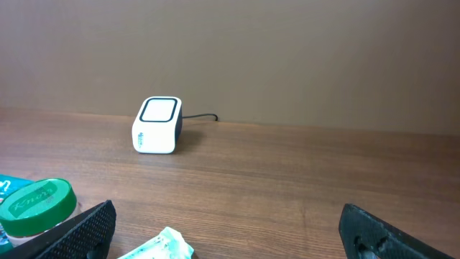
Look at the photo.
the on-screen vertical direction for getting the green lid to the white barcode scanner is up
If the green lid were picked up and set down at the white barcode scanner, it would have traveled across the image to the right.
the depth move for the green lid to reach the white barcode scanner, relative to the camera, is farther
